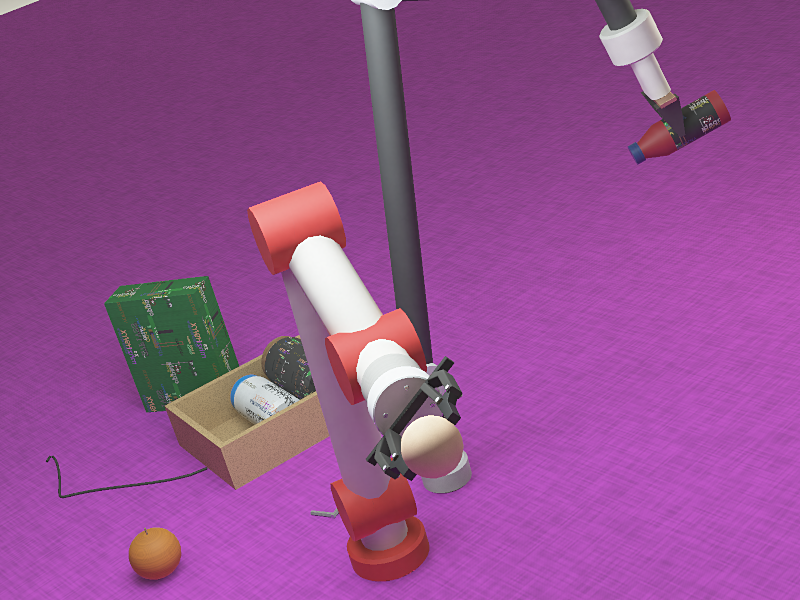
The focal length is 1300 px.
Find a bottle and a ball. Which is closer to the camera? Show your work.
Bottle: pixel (694, 128), depth: about 179.8 cm
Ball: pixel (431, 447), depth: about 115.9 cm
Compare the depths: 115.9 < 179.8
Answer: ball
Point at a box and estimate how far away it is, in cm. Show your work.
Position in the image: (171, 337)
Edge pixels: (153, 282), (194, 389)
Apparent size = sqrt((194 - 153)^2 + (389 - 282)^2) = 115 px
Real size: about 19.0 cm
Distance from the camera = focal length * real size / apparent size = 1300 * 19.0 / 115 = 214.8 cm
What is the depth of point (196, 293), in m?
2.06
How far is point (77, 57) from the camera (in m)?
4.89
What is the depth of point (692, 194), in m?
2.44
